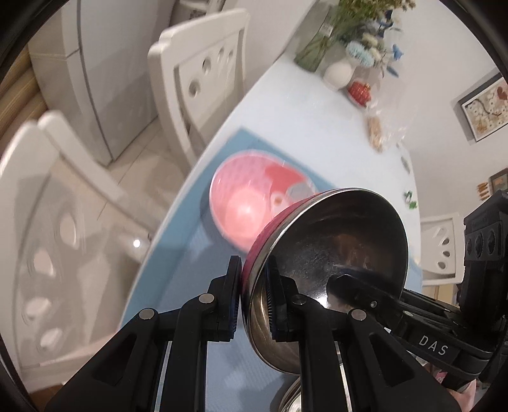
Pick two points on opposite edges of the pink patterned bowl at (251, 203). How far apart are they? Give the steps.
Real size ~ 12.7 cm
Edges: (215, 224), (285, 163)
Size in the image = sqrt((285 - 215)**2 + (224 - 163)**2) = 93 px
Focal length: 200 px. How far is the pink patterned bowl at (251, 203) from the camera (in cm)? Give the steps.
Depth = focal length * real size / size in the image = 200 * 12.7 / 93 = 27.3 cm
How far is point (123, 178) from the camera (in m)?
0.904
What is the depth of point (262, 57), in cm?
47.5
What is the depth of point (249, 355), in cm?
22.7
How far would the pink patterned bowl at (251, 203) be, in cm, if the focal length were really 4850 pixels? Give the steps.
Depth = focal length * real size / size in the image = 4850 * 12.7 / 93 = 662.3 cm
